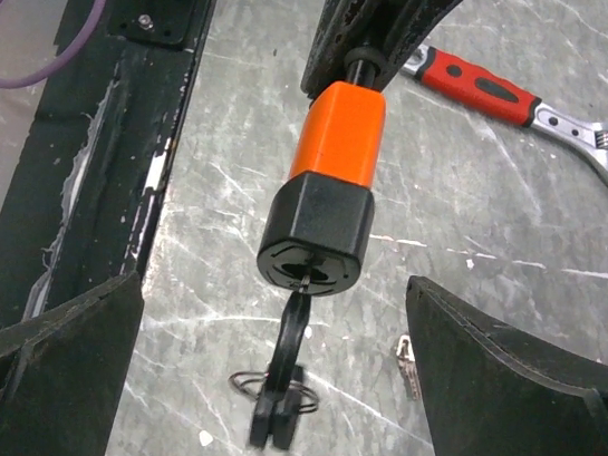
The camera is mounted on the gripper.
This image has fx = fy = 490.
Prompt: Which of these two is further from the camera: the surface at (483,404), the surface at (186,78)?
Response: surface at (186,78)

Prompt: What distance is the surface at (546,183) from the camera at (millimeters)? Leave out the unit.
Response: 421

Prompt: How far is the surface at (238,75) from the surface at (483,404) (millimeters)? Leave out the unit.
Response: 393

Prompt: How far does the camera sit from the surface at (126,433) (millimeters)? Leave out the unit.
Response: 344

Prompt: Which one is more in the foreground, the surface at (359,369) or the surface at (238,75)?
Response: surface at (359,369)

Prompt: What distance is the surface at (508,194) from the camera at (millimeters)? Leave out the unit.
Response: 416

